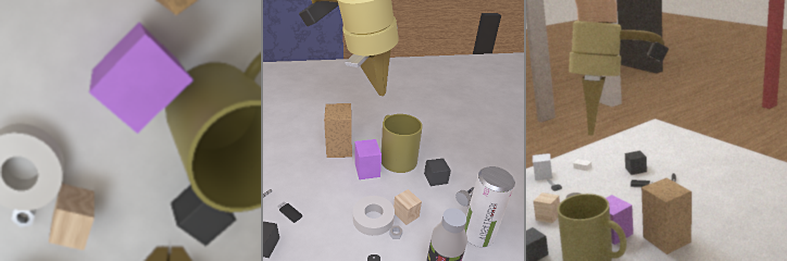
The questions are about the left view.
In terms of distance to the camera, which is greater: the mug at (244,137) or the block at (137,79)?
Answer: It would be the mug.
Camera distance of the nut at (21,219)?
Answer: About 34.6 centimetres.
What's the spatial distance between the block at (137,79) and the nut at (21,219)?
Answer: I'd say 18.2 centimetres.
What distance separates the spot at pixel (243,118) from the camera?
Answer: Around 32.1 centimetres.
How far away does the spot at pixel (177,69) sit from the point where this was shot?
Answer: Approximately 24.7 centimetres.
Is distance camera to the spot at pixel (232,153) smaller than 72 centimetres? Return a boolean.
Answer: true
